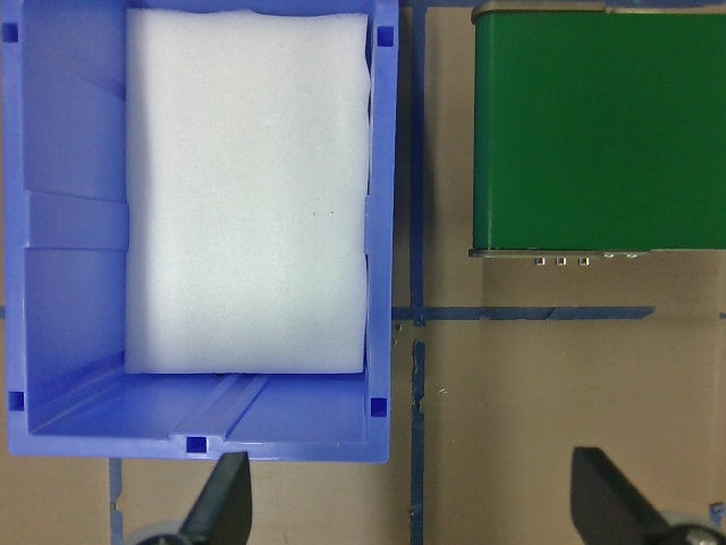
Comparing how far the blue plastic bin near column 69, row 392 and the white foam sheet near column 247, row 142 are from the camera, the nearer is the blue plastic bin.
